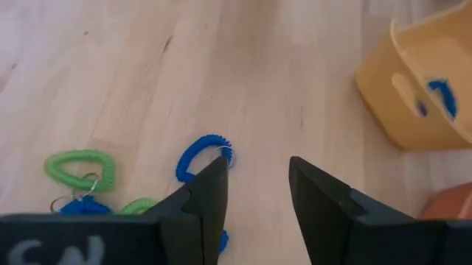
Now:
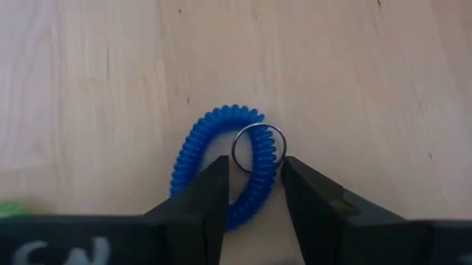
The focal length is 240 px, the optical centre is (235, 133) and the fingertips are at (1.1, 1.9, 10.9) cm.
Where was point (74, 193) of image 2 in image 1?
[135, 166]
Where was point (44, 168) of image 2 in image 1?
[127, 148]
